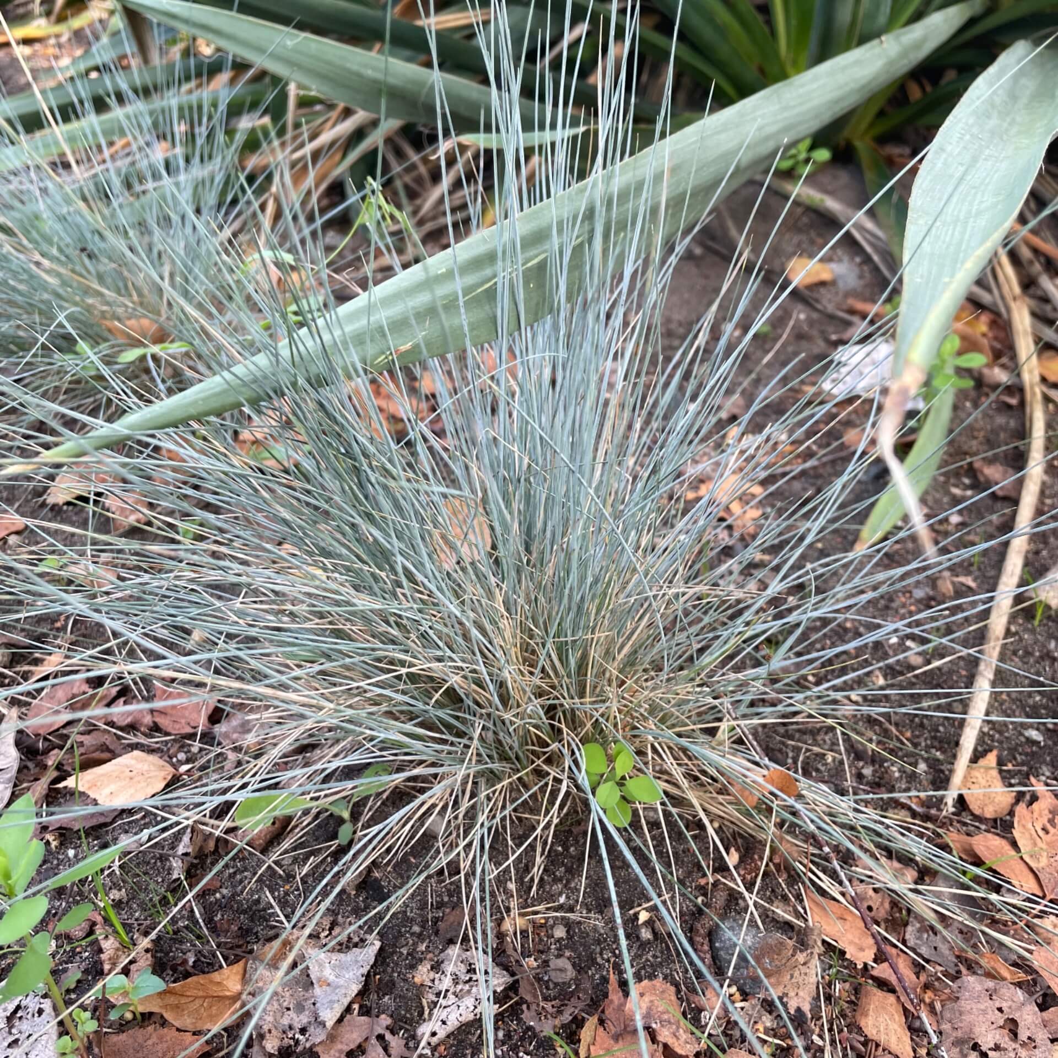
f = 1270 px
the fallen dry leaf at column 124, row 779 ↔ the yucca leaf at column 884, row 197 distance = 618 millimetres
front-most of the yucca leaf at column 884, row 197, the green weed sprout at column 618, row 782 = the green weed sprout
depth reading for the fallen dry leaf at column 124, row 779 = 634 millimetres
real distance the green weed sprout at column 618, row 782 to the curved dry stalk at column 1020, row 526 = 272 millimetres
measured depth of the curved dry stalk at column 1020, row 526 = 681 millimetres
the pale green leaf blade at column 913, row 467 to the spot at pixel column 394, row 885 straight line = 357 millimetres
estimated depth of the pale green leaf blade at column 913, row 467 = 702 millimetres
